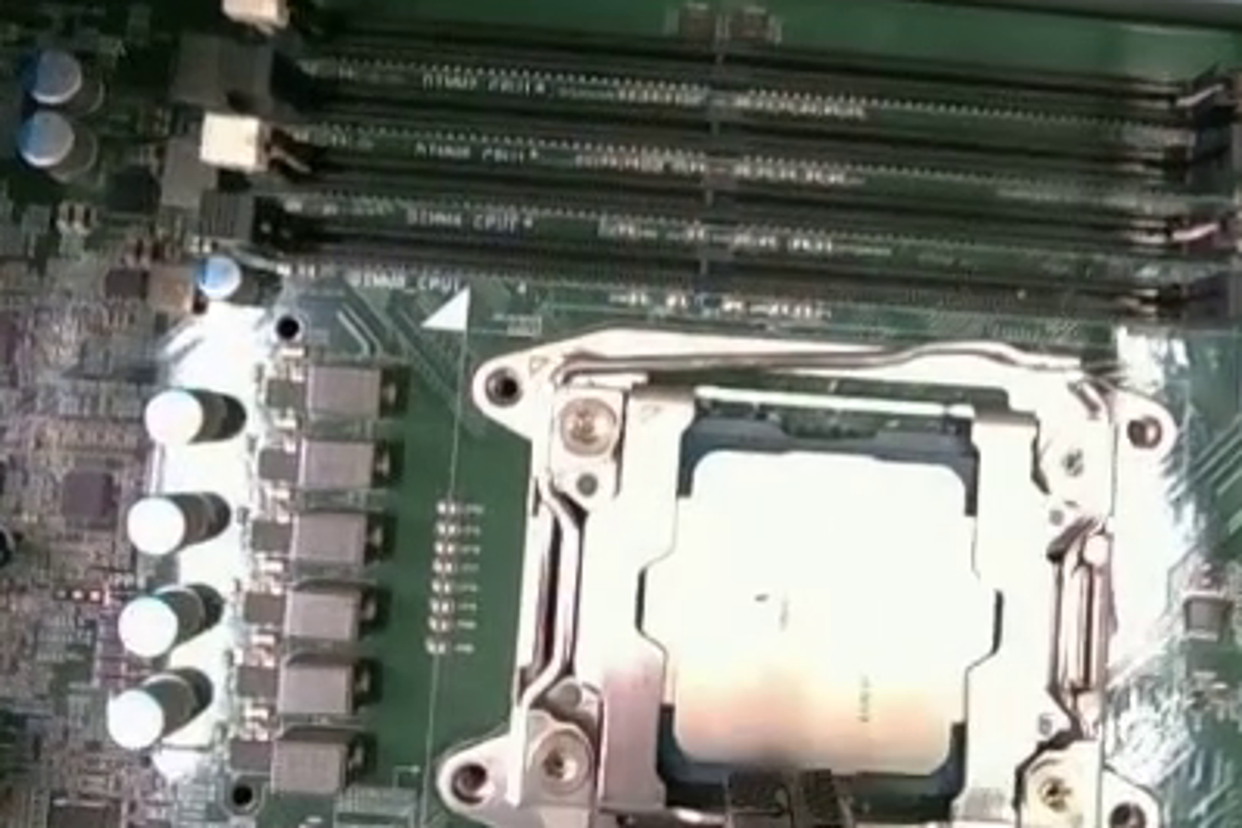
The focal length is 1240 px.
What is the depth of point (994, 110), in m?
0.184
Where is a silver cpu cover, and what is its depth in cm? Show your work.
Pixel: (810, 552)
Endpoints: (523, 596), (1111, 615)
Span in pixels = sqrt((1111 - 523)^2 + (615 - 596)^2) = 588 px
Real span ≈ 8.3 cm
Distance from the camera = focal length * real span / span in pixels = 1240 * 8.3 / 588 = 17.5 cm
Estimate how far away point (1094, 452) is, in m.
0.176
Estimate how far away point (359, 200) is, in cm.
17.9
